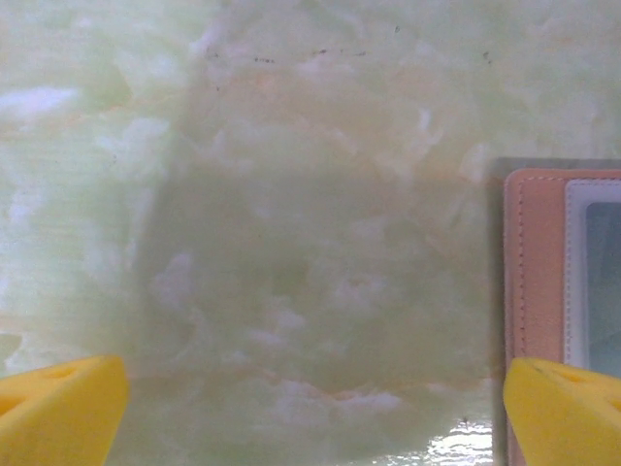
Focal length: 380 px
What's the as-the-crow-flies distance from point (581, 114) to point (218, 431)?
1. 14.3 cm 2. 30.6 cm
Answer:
1. 14.3 cm
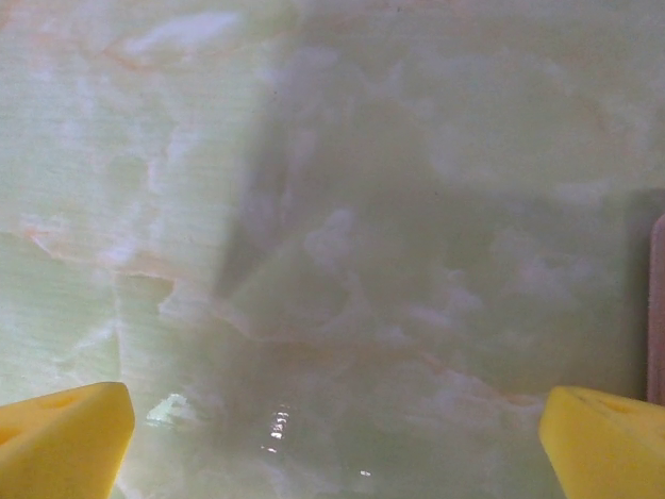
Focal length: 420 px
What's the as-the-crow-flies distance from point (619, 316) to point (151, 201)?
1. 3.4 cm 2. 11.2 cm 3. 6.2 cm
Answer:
2. 11.2 cm
